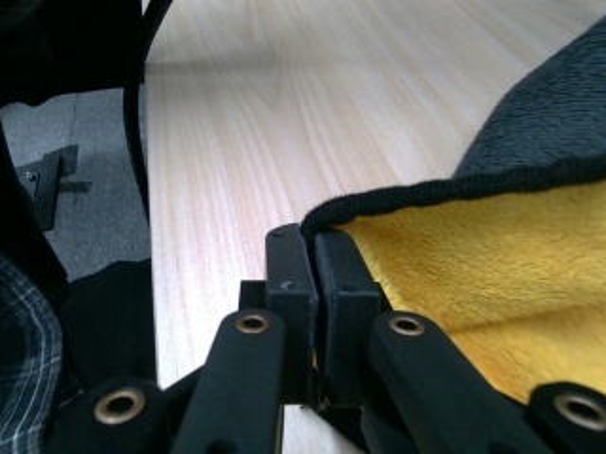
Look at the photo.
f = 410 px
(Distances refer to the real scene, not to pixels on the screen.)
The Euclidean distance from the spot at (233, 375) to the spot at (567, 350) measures 0.118 m.
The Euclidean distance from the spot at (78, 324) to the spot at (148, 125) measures 0.130 m.
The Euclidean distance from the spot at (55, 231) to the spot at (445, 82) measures 1.201 m.
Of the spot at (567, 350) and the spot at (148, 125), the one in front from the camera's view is the spot at (567, 350).
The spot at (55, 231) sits 1.118 m from the camera.
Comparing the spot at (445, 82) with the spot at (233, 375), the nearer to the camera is the spot at (233, 375).
